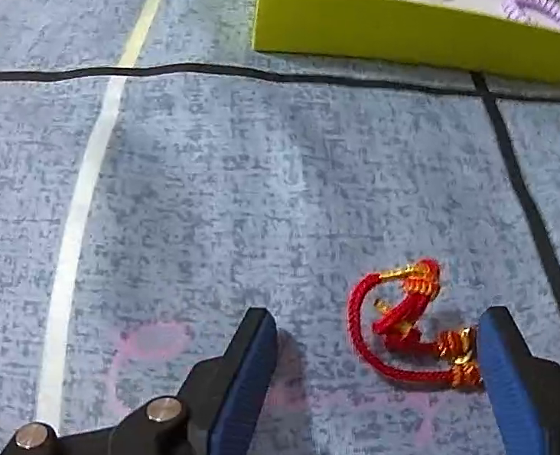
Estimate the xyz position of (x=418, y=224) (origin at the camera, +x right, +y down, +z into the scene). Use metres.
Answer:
(0.046, -0.001, 0.150)

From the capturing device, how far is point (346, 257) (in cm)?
14.3

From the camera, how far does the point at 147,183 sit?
15.2 centimetres

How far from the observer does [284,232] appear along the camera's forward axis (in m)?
0.147

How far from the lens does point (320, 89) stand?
0.596 ft

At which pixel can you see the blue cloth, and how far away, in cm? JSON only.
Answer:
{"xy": [304, 160], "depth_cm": 16.0}

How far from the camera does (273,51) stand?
0.194m

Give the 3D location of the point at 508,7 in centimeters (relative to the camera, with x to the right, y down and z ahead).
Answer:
(12.8, -12.8, 22.7)

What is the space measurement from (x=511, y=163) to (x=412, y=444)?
0.116m

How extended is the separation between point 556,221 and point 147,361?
0.481 ft

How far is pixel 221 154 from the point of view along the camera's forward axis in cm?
16.1

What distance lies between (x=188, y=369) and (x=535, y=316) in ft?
0.346

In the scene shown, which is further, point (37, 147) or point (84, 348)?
point (37, 147)

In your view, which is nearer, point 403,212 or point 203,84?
point 403,212

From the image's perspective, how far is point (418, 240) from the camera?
0.147m

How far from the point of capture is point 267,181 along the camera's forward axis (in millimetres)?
156

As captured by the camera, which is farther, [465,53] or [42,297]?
[465,53]
